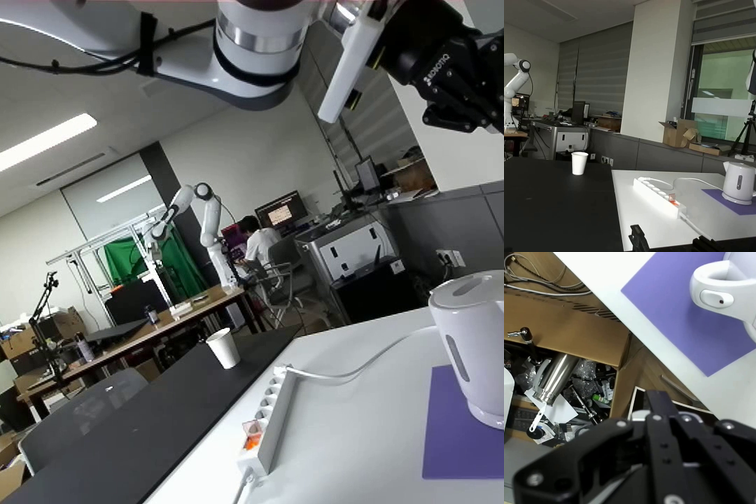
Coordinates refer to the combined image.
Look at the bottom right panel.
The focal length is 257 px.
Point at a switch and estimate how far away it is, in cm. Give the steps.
Position in the image: (716, 299)
Edge pixels: (700, 296), (733, 302)
Size in pixels = √((733 - 700)² + (302 - 296)²) = 34 px
Physical size ≈ 3.7 cm
Depth = focal length × physical size / size in pixels = 257 × 3.7 / 34 = 28.0 cm
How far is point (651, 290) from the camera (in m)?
0.465
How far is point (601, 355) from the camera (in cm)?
88.3
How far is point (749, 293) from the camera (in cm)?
27.3
